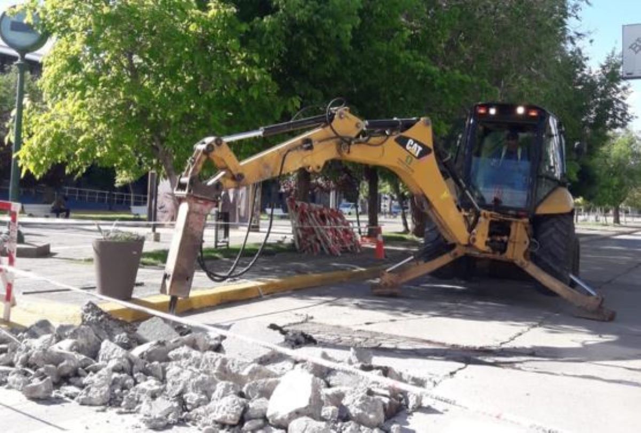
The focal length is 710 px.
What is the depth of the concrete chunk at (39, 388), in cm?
561.3
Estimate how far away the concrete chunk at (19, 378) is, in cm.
588.3
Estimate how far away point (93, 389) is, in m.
5.57
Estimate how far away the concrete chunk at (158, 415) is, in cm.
522.7
